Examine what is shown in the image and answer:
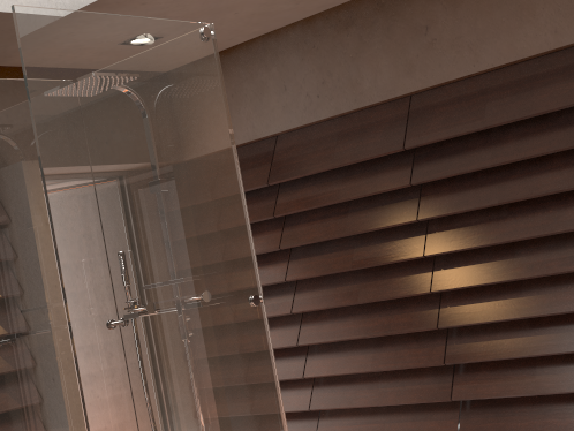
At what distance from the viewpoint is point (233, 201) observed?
3.94 m

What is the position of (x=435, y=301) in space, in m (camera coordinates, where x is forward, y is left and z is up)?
(5.33, -0.78, -0.45)

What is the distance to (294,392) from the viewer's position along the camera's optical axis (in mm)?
6015

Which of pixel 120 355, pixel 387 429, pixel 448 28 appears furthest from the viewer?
pixel 387 429

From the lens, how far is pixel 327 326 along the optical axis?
5.79 meters

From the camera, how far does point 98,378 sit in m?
3.34

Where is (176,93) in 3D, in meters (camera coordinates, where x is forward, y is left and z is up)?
(3.82, 0.40, 0.45)

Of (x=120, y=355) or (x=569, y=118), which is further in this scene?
(x=569, y=118)

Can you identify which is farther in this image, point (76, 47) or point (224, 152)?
point (224, 152)

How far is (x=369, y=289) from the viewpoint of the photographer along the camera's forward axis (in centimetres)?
556

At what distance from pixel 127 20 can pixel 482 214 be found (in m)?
2.21

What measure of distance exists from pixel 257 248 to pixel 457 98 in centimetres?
157

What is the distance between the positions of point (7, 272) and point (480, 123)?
7.65 feet

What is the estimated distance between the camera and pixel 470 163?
16.6 feet

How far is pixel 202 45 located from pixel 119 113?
54 cm

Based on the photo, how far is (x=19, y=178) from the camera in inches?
169

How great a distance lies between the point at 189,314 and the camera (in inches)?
145

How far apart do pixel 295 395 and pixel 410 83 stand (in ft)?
6.45

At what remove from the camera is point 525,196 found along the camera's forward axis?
486 cm

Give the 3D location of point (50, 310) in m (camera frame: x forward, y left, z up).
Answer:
(4.30, 0.98, -0.40)

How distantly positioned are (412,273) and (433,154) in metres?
0.64

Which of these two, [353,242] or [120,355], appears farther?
[353,242]

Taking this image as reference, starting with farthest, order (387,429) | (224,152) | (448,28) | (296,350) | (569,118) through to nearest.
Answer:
1. (296,350)
2. (387,429)
3. (448,28)
4. (569,118)
5. (224,152)
